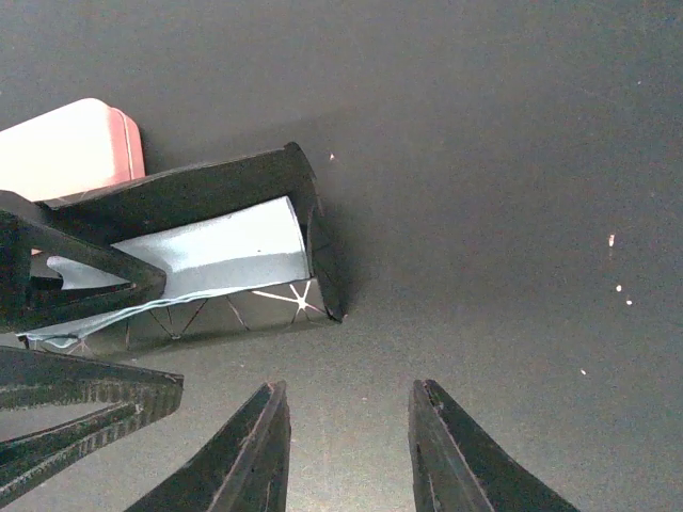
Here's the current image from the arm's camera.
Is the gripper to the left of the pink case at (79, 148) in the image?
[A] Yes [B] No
B
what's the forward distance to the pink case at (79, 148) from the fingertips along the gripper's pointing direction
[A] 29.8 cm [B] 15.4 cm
B
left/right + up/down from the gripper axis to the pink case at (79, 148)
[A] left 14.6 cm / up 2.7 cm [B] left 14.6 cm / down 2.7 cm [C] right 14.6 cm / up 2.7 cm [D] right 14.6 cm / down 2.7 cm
A
